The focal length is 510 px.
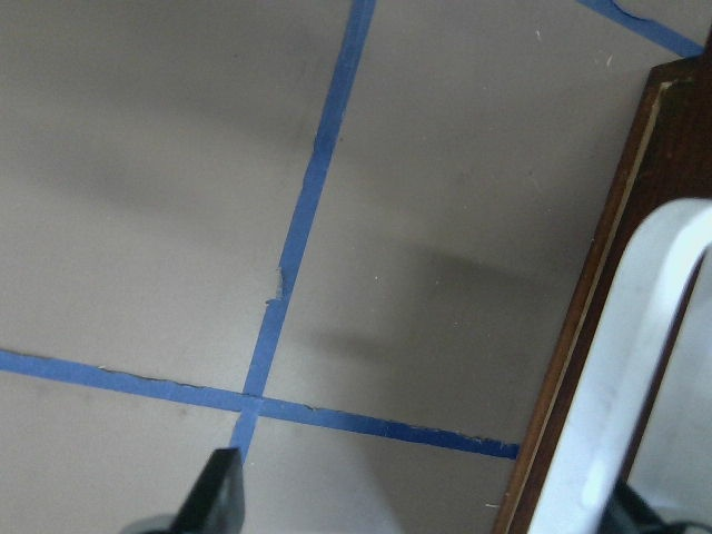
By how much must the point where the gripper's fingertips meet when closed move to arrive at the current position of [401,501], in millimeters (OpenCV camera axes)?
(11, 74, 130)

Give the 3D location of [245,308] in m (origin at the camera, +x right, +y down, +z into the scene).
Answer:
(-0.056, 0.022, 0.247)

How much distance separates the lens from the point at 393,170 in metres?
0.252

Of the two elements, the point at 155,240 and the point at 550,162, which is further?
the point at 550,162

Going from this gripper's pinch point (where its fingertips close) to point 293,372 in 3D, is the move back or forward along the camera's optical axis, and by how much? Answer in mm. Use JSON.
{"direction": "forward", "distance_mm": 99}

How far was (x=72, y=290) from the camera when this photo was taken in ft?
0.742

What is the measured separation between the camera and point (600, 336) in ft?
0.511

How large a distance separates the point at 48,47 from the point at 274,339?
0.158 meters

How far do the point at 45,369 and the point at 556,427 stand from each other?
10.09 inches

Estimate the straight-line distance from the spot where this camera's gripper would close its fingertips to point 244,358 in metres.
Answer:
0.115

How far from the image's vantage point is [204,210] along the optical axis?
0.234 meters

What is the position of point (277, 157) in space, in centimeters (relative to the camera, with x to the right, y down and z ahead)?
(-3.9, -4.9, 23.7)

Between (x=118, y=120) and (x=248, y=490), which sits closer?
(x=118, y=120)

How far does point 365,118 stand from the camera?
24.4 centimetres

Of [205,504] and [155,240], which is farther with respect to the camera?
[155,240]

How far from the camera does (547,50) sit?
0.261 metres

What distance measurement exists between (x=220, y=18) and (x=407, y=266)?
14.3cm

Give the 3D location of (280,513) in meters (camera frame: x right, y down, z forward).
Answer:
(-0.043, 0.133, 0.272)

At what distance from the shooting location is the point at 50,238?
220 mm

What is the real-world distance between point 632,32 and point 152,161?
0.825ft

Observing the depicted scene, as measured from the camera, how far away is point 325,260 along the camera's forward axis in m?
0.252

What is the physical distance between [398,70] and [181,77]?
98 mm

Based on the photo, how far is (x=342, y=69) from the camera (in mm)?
237

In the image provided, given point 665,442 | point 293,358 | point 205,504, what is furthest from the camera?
point 293,358

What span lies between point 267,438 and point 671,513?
0.181 m

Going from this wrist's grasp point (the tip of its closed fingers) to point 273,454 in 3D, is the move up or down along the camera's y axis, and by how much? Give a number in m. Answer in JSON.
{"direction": "down", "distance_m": 0.038}

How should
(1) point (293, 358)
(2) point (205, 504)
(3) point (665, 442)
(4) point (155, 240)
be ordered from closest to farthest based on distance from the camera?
(2) point (205, 504), (3) point (665, 442), (4) point (155, 240), (1) point (293, 358)
